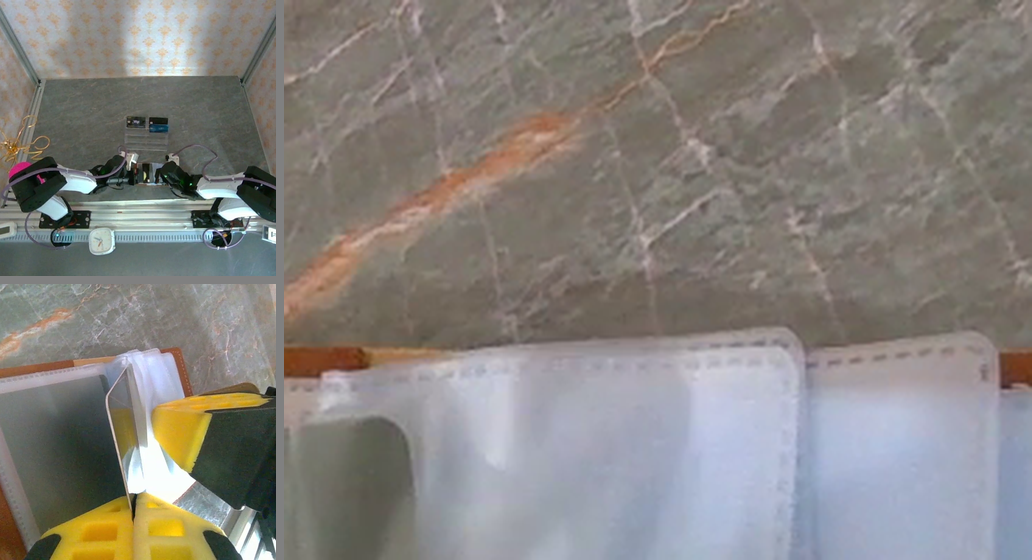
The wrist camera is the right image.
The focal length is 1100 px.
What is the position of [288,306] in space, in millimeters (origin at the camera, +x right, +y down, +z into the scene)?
(-48, 4, 144)

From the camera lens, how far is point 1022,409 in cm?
8.3

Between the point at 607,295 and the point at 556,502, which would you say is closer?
the point at 556,502

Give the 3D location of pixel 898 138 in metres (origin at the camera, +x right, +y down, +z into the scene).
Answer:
(0.022, -0.013, 0.103)

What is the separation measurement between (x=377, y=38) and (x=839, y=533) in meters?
0.094

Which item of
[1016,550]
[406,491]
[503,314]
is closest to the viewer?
[1016,550]

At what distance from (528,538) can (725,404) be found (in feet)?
0.070

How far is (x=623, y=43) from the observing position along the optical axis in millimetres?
124

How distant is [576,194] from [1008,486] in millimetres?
60

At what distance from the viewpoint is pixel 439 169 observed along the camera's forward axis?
0.135m

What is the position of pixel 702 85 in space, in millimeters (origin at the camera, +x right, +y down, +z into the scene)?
(5, -20, 117)

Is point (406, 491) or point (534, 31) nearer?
point (406, 491)

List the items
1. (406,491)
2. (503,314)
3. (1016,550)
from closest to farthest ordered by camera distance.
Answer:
(1016,550) < (406,491) < (503,314)

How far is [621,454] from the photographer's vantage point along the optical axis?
9.5 cm

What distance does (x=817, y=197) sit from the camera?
10.6 cm

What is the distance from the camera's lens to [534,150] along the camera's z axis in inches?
5.02

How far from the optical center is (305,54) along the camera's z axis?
155mm

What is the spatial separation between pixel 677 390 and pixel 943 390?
0.076ft

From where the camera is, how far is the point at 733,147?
11.3 cm

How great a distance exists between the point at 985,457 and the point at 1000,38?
0.040 metres

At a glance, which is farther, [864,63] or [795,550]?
[864,63]

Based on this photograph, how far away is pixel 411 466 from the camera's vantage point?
0.101 metres
